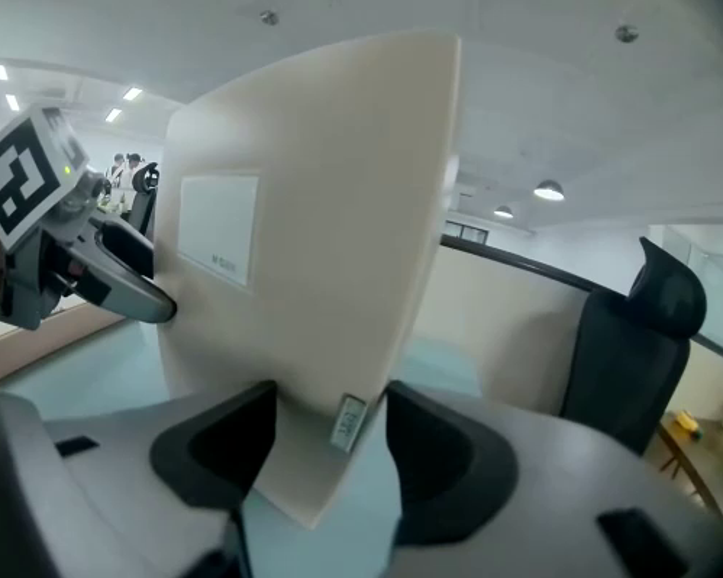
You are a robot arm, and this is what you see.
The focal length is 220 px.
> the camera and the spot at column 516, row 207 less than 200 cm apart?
Nope
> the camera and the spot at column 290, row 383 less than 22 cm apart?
Yep
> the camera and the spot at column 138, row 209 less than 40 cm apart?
Nope
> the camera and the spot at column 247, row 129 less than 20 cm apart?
Yep
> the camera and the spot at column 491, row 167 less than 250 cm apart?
Nope
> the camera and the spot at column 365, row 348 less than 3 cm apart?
Nope
